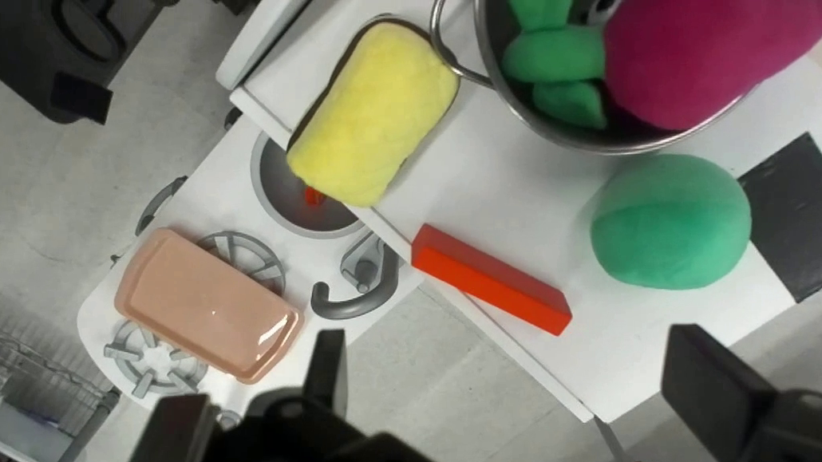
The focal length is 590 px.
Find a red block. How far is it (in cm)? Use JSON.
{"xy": [492, 280], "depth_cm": 30.1}
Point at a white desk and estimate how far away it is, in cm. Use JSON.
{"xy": [507, 183], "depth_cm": 30.7}
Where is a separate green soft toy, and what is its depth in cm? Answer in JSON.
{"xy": [671, 223], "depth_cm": 25.5}
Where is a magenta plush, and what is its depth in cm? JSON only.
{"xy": [699, 64], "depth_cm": 20.5}
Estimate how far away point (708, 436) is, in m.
0.14
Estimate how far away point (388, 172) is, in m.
0.27
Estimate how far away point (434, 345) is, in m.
1.32
